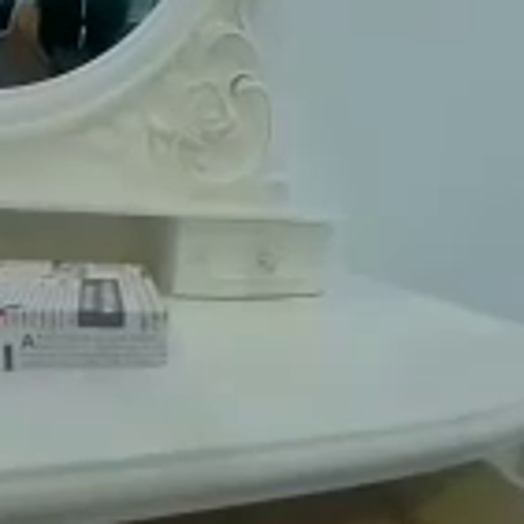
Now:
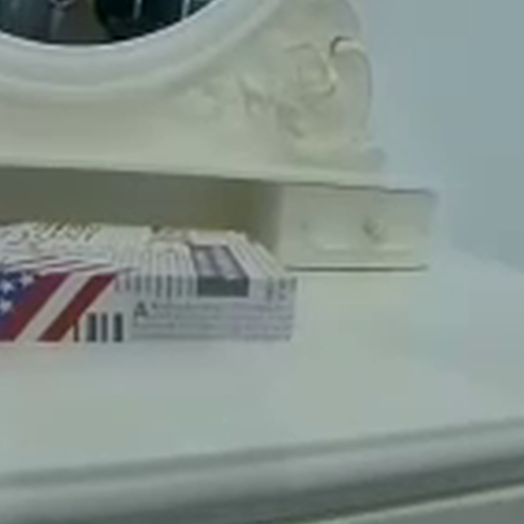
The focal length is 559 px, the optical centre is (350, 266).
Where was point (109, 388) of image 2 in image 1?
[4, 409]
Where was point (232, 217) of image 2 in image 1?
[132, 250]
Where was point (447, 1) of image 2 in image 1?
[347, 39]
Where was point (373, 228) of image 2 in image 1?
[266, 259]
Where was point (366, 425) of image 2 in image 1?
[209, 439]
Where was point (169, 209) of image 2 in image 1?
[71, 244]
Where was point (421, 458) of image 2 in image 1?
[256, 467]
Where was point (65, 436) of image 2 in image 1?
out of view
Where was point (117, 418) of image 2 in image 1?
out of view
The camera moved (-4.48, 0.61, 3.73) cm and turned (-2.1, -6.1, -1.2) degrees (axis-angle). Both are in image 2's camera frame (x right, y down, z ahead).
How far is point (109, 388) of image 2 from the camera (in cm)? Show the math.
In image 1: (4, 409)
Lens distortion: too large to triangulate
Estimated depth ≈ 22.3 cm
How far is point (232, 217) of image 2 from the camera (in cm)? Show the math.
In image 1: (132, 250)
Lens distortion: too large to triangulate
Estimated depth ≈ 47.4 cm
